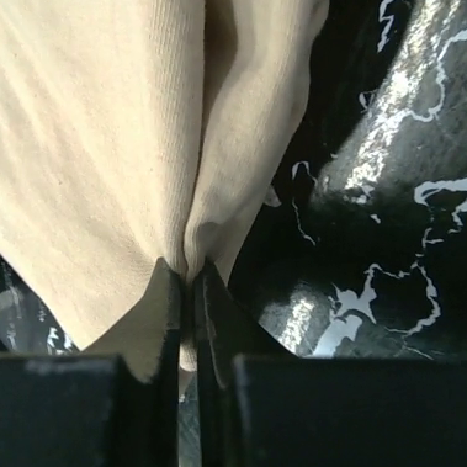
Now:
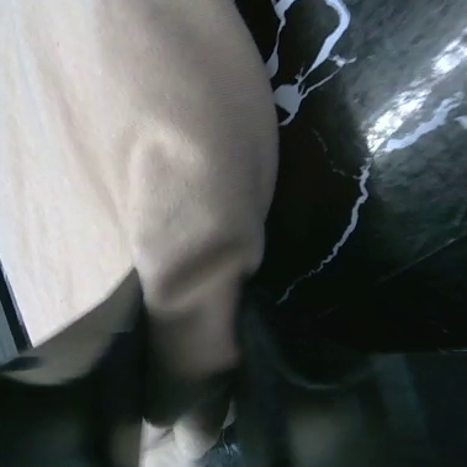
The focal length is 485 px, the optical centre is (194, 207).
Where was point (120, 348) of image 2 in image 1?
on the gripper
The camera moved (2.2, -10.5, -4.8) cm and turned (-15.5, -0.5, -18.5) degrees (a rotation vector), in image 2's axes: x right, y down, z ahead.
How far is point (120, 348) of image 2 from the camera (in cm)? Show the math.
Match in image 1: it moves with the camera, so can't triangulate
Depth ≈ 8.3 cm
